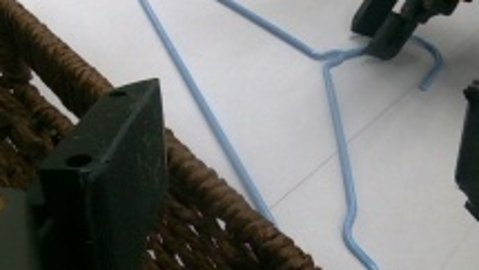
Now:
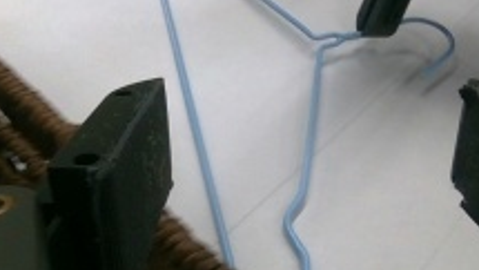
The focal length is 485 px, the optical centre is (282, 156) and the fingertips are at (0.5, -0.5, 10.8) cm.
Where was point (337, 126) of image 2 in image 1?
[345, 136]
